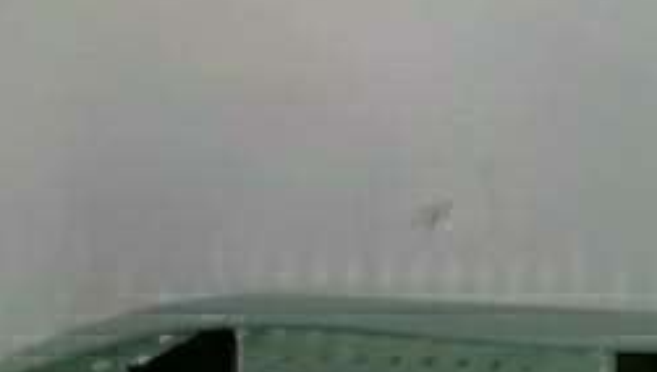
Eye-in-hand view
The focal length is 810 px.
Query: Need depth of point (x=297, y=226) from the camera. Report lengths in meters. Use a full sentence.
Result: The camera is separated from point (x=297, y=226) by 0.186 m.
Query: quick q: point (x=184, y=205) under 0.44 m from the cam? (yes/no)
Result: Yes.
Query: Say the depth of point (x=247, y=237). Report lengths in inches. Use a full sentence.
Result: The distance from the camera to point (x=247, y=237) is 7.3 in.
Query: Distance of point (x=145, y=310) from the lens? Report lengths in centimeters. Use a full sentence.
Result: The distance from the camera to point (x=145, y=310) is 18.7 cm.
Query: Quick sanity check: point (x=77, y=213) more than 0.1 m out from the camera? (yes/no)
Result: Yes.
